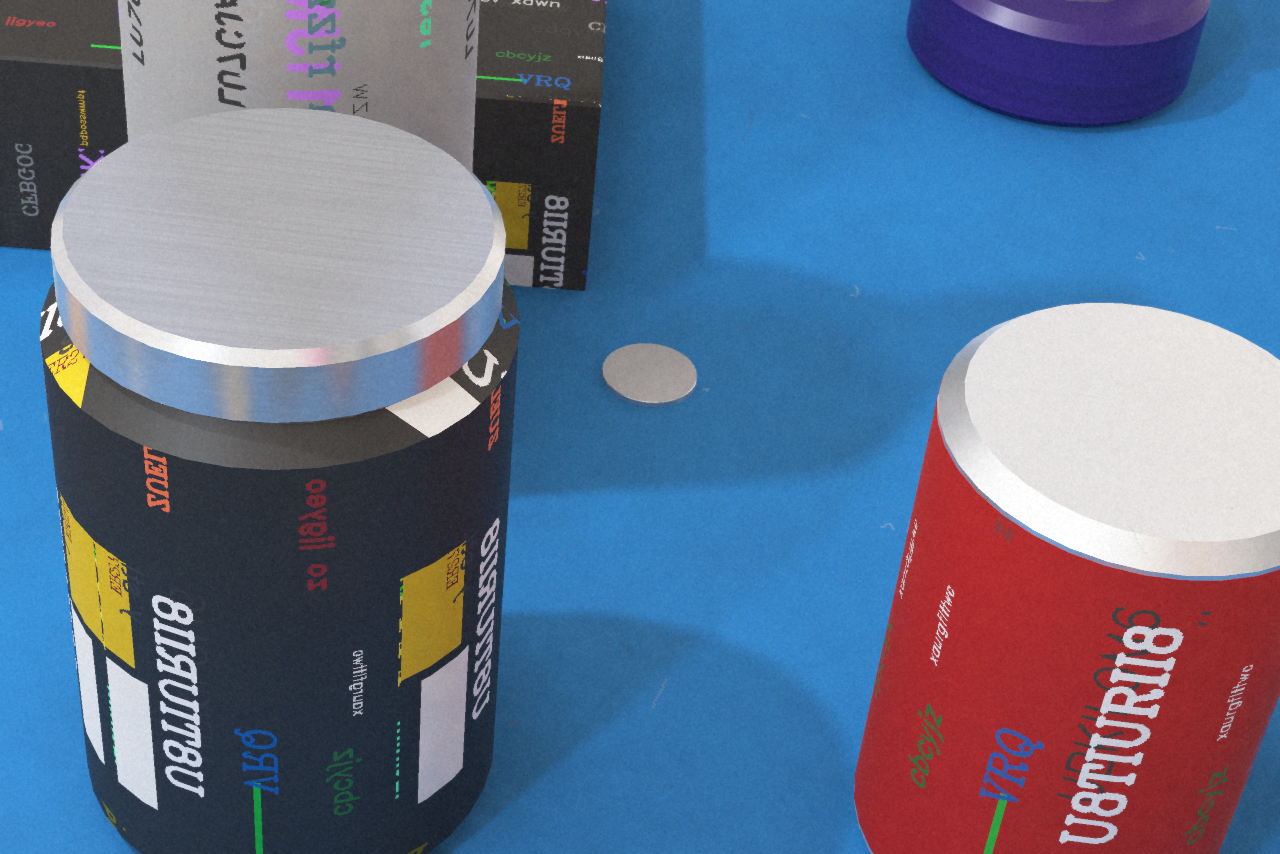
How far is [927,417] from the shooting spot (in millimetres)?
556

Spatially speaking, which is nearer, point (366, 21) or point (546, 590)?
point (366, 21)

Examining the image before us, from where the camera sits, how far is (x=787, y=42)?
69.9cm

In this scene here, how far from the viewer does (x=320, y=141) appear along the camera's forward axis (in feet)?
1.268

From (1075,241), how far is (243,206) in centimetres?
32.0

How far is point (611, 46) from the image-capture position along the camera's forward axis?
68.8 centimetres

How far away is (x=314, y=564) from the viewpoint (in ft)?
1.189

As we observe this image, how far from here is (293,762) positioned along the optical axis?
1.286ft

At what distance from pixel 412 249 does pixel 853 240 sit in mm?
271

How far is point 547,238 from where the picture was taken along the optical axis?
0.574 m

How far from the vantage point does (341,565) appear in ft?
1.196

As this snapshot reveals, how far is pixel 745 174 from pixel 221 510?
0.312 metres

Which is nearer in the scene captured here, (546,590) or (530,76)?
(546,590)

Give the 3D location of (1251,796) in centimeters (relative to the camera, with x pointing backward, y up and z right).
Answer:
(-46.5, -7.8, 13.0)

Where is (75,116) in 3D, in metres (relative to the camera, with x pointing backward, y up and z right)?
(-0.552, 0.078, -0.142)

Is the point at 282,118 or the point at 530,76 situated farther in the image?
the point at 530,76

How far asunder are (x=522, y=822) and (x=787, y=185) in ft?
0.828

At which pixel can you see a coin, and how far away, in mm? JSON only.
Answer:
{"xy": [649, 375], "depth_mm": 556}
